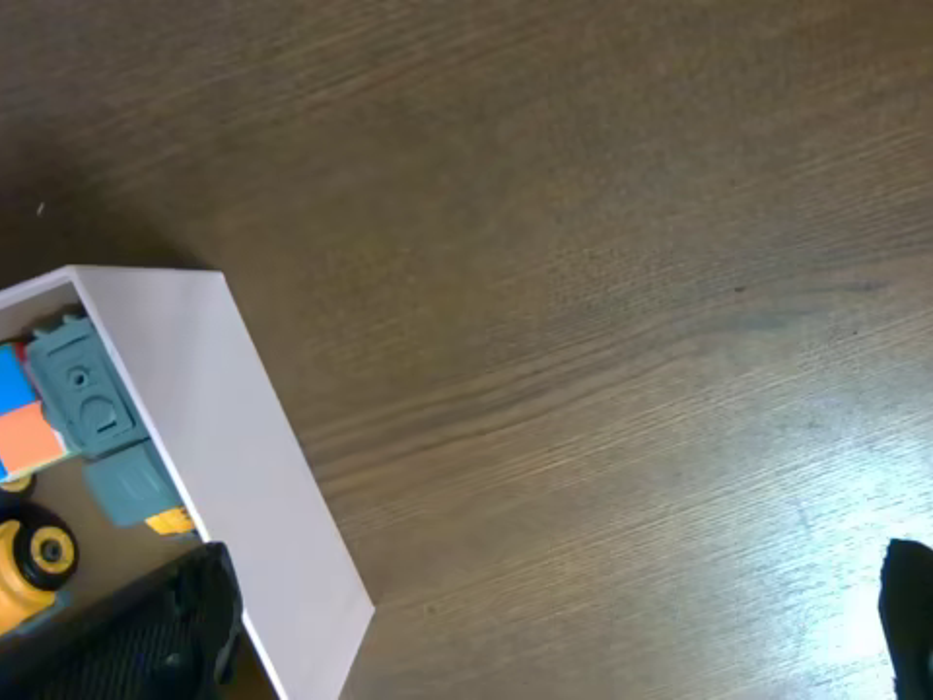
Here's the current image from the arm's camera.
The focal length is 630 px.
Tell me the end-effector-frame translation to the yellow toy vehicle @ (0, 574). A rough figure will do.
left: 9 inches, down: 5 inches, forward: 5 inches
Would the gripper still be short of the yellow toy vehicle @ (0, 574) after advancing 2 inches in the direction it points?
yes
